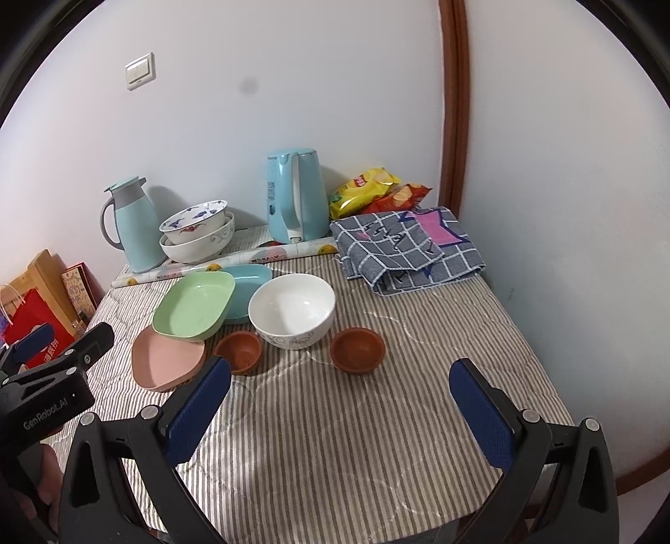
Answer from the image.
Q: How wide must the gripper open to fit around the blue kettle at [296, 189]? Answer in a sentence.
A: Side to side, the width of the blue kettle at [296, 189] is about 12.7 centimeters.
Q: In terms of depth, which comes first from the camera: the pink plate at [163, 363] or the blue plate at [250, 276]? Answer in a sentence.
A: Of the blue plate at [250, 276] and the pink plate at [163, 363], the one nearer the lens is the pink plate.
Q: Pick the nearer of the blue kettle at [296, 189] and the green square plate at [194, 309]. Answer in a sentence.
A: For the blue kettle at [296, 189] versus the green square plate at [194, 309], closer to the camera is the green square plate.
